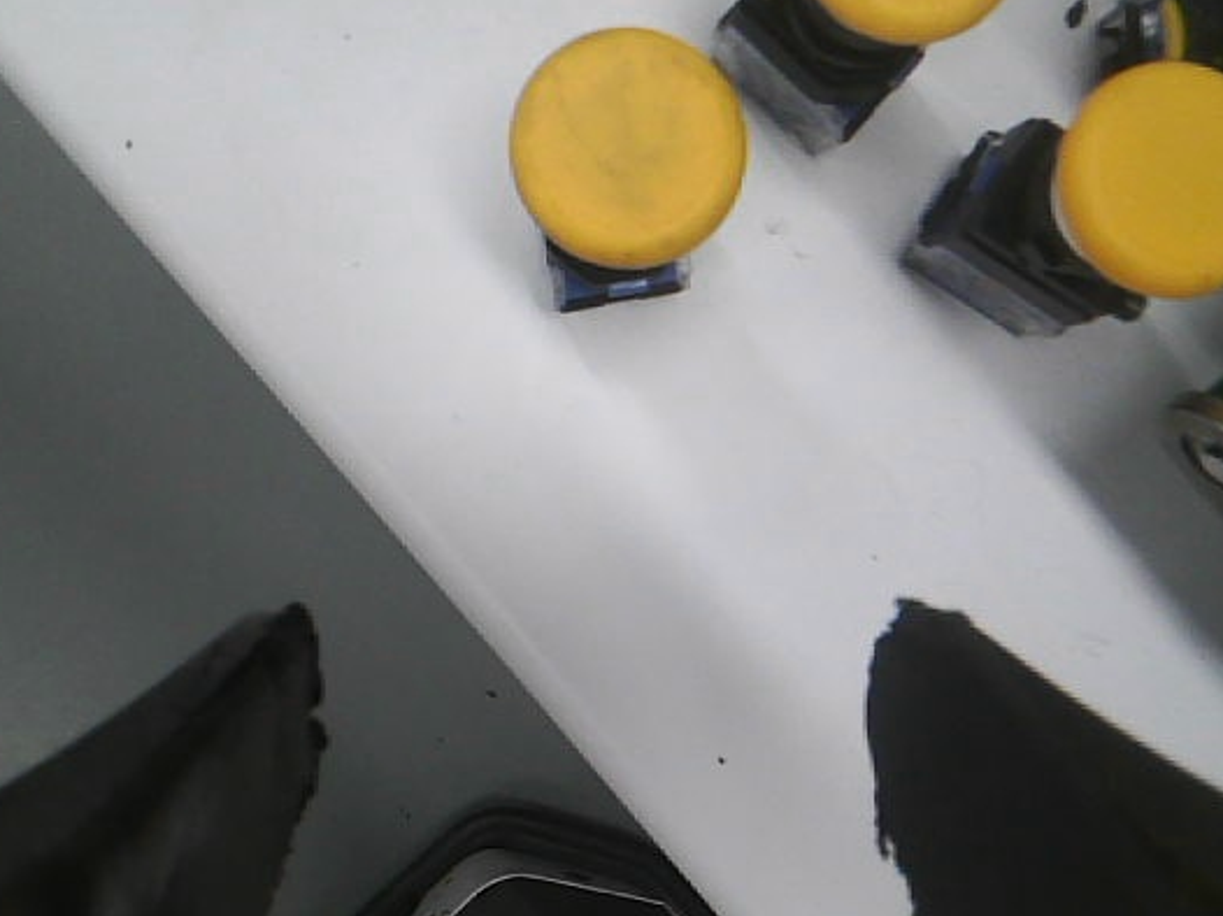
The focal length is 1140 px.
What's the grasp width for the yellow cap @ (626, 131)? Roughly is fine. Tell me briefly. 4 cm wide.
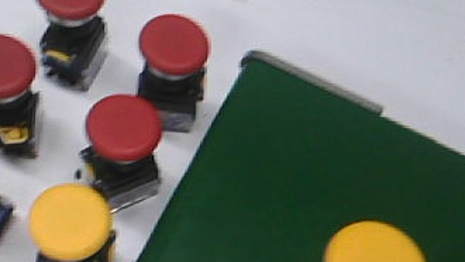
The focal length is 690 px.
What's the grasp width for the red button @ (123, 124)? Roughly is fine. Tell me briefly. 4 cm wide.
